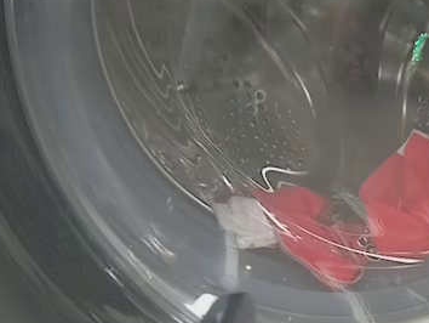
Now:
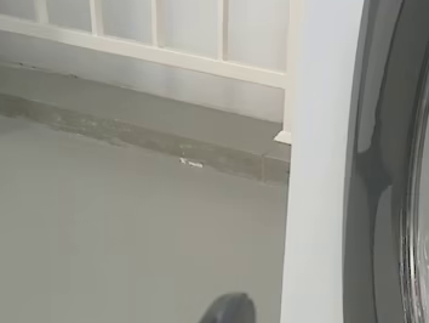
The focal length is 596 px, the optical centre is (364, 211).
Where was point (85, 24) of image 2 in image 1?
out of view
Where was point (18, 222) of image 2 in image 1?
out of view
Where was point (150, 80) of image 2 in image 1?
out of view
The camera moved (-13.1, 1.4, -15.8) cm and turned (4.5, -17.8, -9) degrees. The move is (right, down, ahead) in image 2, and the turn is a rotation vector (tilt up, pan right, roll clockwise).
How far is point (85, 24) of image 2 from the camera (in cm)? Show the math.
Same point in image 1: out of view, so can't triangulate
Estimated depth: about 139.4 cm
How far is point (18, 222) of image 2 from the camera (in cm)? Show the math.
Same point in image 1: out of view, so can't triangulate
Estimated depth: about 112.5 cm
